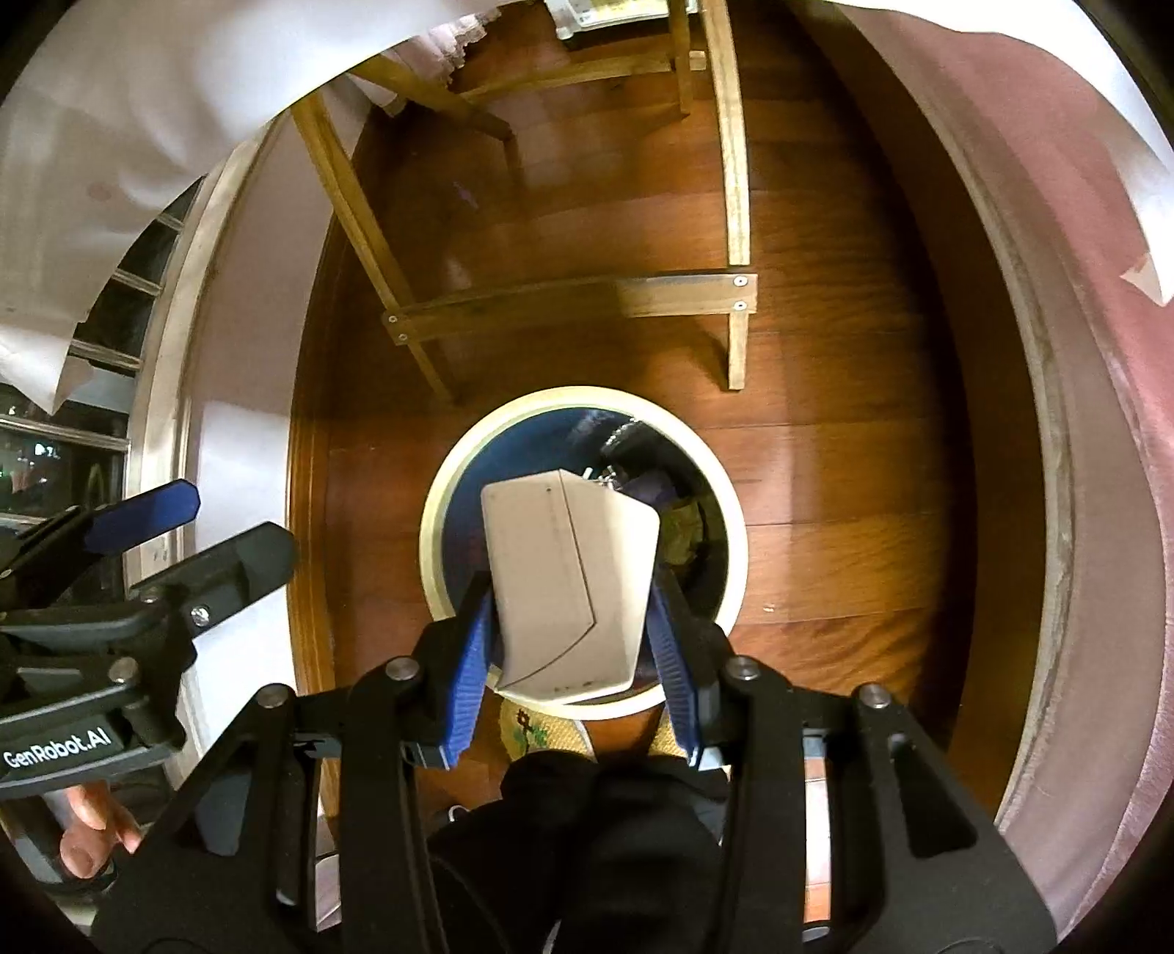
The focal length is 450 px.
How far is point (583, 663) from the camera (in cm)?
10.9
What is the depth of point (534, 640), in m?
0.109
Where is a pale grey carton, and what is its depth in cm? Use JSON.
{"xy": [573, 580], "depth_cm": 11.4}
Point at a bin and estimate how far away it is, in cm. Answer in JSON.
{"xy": [447, 473], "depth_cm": 35.0}
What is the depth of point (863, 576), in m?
0.474
